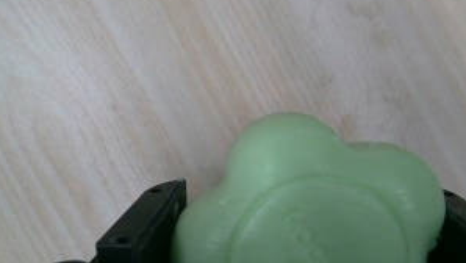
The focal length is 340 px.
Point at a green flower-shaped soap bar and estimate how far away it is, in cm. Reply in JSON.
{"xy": [305, 241], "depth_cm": 5.9}
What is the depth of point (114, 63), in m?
0.11
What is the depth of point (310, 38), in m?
0.12
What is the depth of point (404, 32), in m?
0.12
